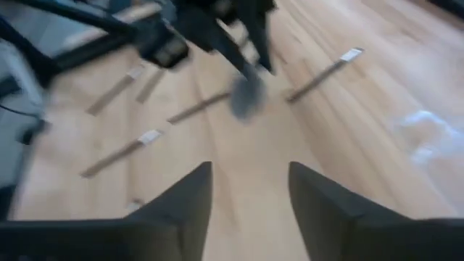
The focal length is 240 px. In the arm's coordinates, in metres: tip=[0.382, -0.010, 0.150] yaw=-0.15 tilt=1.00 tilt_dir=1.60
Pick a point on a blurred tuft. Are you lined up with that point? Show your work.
Blurred tuft: pixel (246, 98)
Spot straight below the gripper: (283, 242)
Gap right in the image ≈ -0.029 m
Gap up in the image ≈ 0.202 m
Image right, in the arm's axes = (cos(yaw), sin(yaw)) = (cos(-0.15), sin(-0.15)) = (0.989, -0.149)
Image up, in the arm's axes = (-sin(yaw), cos(yaw)) = (0.149, 0.989)
Move = gap right · image right + gap up · image up = -0.029 · (0.989, -0.149) + 0.202 · (0.149, 0.989) = (0.001, 0.204) m
Goal = tip + move = (0.382, -0.010) + (0.001, 0.204) = (0.383, 0.194) m
Distance to move = √(0.001² + 0.204²) = 0.204 m
Lined up (within 0.02 m)? 0.204 ≥ 0.02, so no
